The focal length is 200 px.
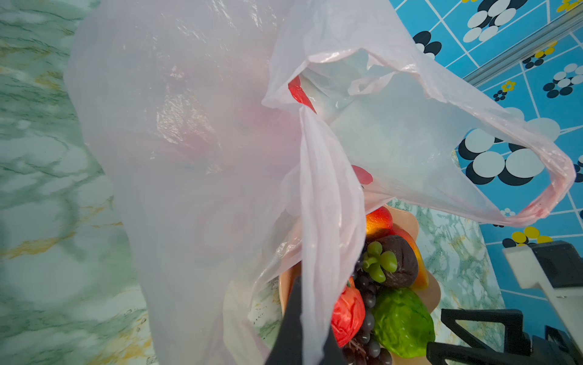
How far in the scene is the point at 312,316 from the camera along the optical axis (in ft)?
0.22

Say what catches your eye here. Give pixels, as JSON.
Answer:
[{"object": "thin translucent pale-pink plastic bag", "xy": [189, 126]}]

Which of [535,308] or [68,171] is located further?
[535,308]

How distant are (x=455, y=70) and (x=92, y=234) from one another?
2.975 ft

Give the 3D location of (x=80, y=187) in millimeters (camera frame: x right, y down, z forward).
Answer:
(-203, 16, 184)

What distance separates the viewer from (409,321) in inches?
9.01

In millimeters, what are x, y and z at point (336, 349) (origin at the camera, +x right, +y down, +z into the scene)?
(9, 48, 58)

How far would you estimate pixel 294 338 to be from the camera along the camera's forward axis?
2.39 inches

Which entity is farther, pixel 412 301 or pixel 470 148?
pixel 470 148

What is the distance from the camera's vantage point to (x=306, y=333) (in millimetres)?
65

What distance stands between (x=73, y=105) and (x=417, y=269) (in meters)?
0.40

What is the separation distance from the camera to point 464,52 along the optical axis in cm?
61.0

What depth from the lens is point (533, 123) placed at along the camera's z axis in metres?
0.56

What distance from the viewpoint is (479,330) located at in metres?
0.42

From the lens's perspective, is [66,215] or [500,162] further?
[500,162]

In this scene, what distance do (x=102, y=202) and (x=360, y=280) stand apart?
275 millimetres

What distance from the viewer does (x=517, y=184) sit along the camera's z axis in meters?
0.57

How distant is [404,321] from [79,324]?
11.81 inches
